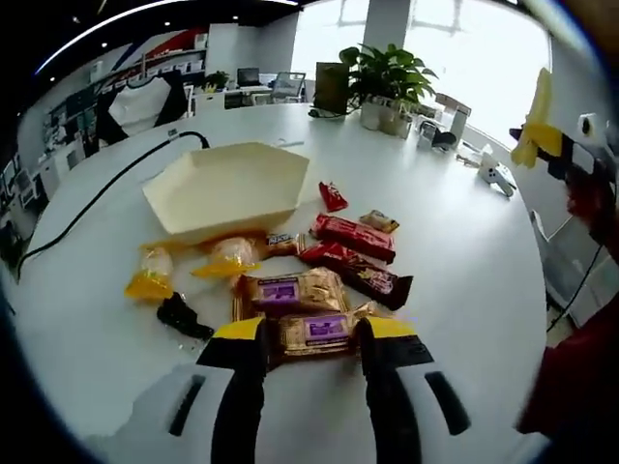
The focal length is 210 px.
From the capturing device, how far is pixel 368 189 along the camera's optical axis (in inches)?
11.32

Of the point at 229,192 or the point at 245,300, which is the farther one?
the point at 229,192

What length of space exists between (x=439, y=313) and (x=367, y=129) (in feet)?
2.10

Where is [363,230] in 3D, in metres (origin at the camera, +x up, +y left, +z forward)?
(-0.001, -0.046, 0.195)

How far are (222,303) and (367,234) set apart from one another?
0.465ft

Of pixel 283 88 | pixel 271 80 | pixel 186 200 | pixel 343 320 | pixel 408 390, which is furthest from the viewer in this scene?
pixel 271 80

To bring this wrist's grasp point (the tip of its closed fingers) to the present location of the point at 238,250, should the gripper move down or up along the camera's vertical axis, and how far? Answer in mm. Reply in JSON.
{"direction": "up", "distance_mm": 35}

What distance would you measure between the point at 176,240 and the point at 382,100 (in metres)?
0.70

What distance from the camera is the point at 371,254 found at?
185 millimetres

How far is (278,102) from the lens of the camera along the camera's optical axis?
86.05 inches

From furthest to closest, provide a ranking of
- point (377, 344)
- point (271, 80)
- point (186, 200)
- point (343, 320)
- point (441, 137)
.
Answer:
point (271, 80), point (441, 137), point (186, 200), point (343, 320), point (377, 344)

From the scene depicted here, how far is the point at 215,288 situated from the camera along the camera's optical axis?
0.14 m

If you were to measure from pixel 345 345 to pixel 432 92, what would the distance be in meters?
0.82

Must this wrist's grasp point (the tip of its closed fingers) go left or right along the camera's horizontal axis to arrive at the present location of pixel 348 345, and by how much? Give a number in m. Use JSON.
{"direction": "right", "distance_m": 0.023}

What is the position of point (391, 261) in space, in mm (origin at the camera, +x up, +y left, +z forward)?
(-30, -70, 179)

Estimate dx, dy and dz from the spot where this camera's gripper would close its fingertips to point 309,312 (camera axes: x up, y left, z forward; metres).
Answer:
(-0.005, 0.002, 0.004)

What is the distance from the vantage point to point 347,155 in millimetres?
388

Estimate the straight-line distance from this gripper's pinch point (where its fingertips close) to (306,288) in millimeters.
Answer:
14

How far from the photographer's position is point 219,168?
27.1cm

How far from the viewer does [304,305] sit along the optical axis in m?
0.13

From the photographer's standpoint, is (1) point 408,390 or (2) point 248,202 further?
(2) point 248,202

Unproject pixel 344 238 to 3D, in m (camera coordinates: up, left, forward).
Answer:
(-0.008, -0.027, 0.190)

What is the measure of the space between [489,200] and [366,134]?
0.40 metres

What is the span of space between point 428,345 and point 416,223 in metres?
0.16

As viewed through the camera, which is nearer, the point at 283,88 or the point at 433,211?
the point at 433,211

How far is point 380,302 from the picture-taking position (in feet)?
0.48

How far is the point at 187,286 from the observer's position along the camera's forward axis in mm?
138
